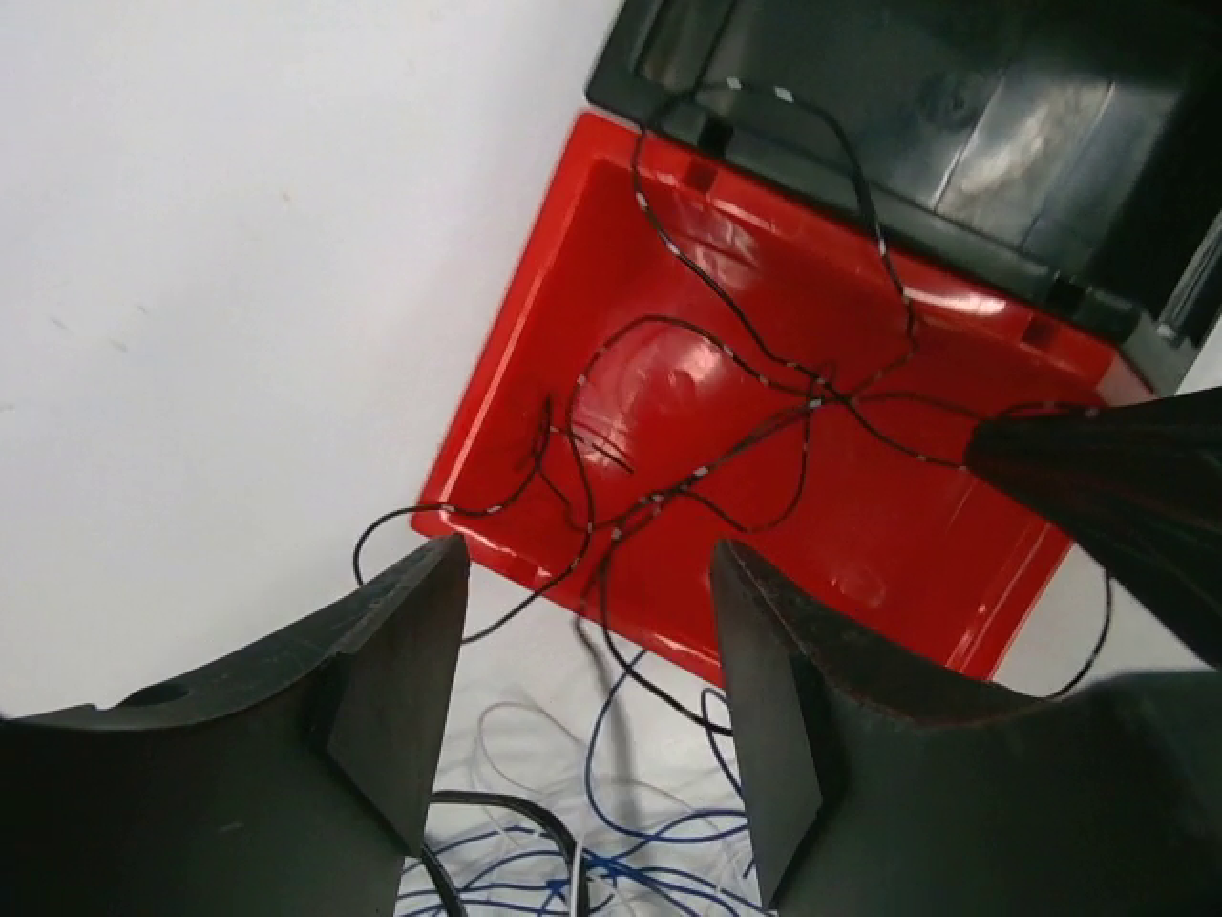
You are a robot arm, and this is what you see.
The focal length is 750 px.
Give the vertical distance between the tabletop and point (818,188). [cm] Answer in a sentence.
Relative to the tabletop, the height of point (818,188) is 7.7 centimeters.
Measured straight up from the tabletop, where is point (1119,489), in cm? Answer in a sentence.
Measured up from the tabletop, point (1119,489) is at 9.4 centimeters.
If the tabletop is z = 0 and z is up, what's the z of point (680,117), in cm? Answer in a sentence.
Relative to the tabletop, the height of point (680,117) is 7.7 centimeters.
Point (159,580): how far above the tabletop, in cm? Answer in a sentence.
Measured up from the tabletop, point (159,580) is at 0.0 centimeters.
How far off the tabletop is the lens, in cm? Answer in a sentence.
The camera is 26.3 centimeters above the tabletop.
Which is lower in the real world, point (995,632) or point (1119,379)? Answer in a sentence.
The one that's lower is point (995,632).
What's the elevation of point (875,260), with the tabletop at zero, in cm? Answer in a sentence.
Point (875,260) is 7.8 centimeters above the tabletop.
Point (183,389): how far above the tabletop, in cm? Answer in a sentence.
Point (183,389) is 0.0 centimeters above the tabletop.
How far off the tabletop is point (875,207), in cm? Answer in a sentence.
Measured up from the tabletop, point (875,207) is at 7.8 centimeters.
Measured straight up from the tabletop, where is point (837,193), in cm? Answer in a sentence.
Relative to the tabletop, the height of point (837,193) is 7.8 centimeters.
